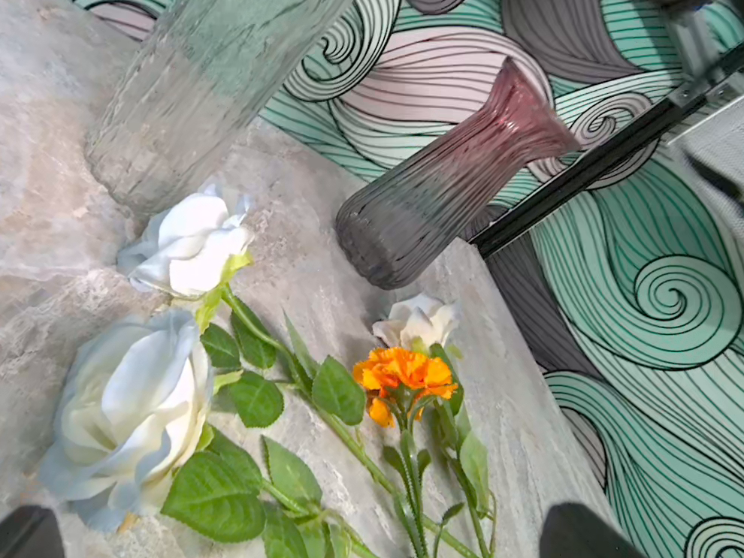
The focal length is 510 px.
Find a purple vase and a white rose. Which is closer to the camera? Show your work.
Purple vase: pixel (406, 213), depth ~ 48.0 cm
White rose: pixel (131, 417), depth ~ 19.5 cm
Depths: 19.5 < 48.0
Closer to the camera: white rose
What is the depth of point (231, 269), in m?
0.293
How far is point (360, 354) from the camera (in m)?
0.429
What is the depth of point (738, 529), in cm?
58.9
